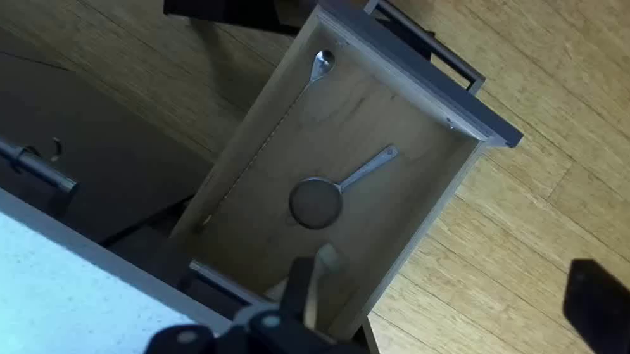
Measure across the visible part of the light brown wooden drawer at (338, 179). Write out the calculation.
Real size ≈ 27.8 cm
Edges: (249, 111), (418, 239)
Size in pixels = √((418 − 249)² + (239 − 111)²) = 212 px
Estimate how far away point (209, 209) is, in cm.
64.1
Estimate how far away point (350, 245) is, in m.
0.706
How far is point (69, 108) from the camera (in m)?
0.756
